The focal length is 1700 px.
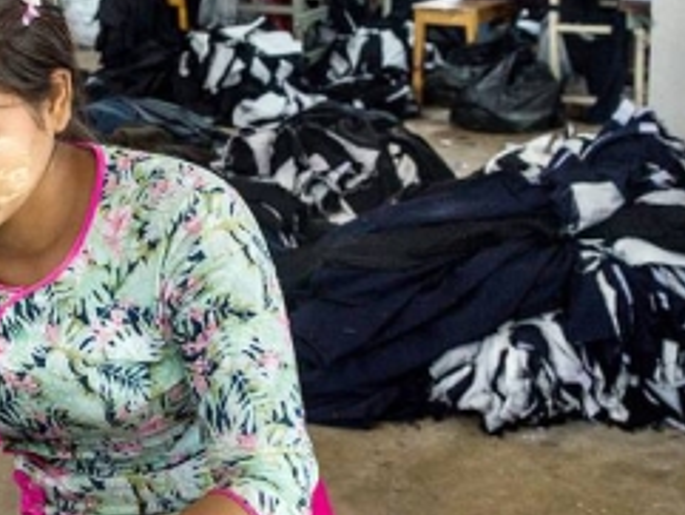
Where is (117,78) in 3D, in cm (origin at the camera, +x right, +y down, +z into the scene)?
(-88, -71, 662)

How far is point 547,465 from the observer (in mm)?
3435

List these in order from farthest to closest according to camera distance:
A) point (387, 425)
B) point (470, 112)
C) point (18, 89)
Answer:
point (470, 112) > point (387, 425) > point (18, 89)

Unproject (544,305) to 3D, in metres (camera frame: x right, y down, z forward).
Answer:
(0.43, 0.10, 3.70)

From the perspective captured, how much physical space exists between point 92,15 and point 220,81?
1771 mm

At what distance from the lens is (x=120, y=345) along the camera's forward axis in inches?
59.4

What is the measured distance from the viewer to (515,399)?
3575 millimetres

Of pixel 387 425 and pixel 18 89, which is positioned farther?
pixel 387 425

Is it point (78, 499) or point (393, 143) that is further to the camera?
point (393, 143)

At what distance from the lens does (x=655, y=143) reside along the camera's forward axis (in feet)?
13.3

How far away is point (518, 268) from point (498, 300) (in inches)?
3.5

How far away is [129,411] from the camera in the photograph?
1.53 meters

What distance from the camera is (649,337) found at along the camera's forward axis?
3.62 m

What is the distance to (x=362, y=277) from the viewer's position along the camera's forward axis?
3.75 metres

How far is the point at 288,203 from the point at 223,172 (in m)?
0.51

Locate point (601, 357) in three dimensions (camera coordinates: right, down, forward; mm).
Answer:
(535, 207, 3629)

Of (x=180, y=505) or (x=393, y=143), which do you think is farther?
(x=393, y=143)

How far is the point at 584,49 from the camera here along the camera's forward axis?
6.86 m

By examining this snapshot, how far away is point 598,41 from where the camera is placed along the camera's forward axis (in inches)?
266

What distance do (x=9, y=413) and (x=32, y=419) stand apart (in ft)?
0.07

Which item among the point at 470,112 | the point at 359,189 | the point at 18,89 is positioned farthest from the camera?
the point at 470,112

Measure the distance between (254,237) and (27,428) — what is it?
11.3 inches

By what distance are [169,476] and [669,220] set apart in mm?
2393
